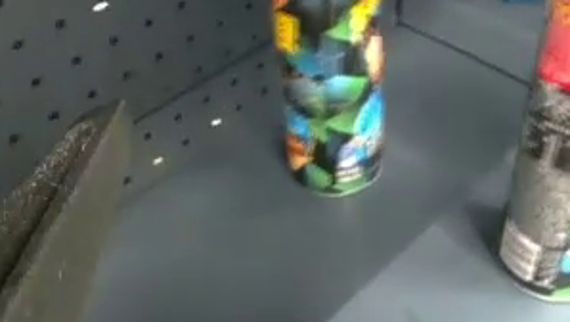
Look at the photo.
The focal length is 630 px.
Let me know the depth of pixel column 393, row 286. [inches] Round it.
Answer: around 15 inches
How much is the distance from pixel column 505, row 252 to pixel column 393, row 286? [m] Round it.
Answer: around 0.07 metres
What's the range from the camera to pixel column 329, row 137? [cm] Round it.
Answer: around 38 centimetres
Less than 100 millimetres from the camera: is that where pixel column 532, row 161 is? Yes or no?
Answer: no
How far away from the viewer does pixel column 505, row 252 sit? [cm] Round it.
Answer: around 36 centimetres
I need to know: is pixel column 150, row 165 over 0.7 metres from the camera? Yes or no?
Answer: no
